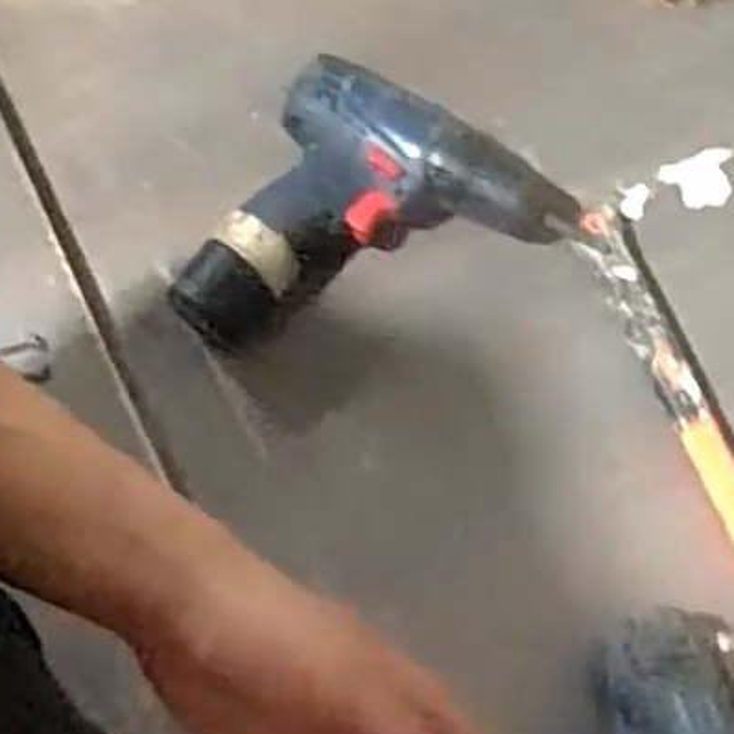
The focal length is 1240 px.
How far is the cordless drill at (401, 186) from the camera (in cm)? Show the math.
Endpoints: (383, 77), (215, 350)
True span ≈ 18.5 cm
Span in pixels = √((383 - 215)² + (350 - 77)²) = 321 px
Distance = focal length × true span / span in pixels = 1240 × 18.5 / 321 = 71.5 cm
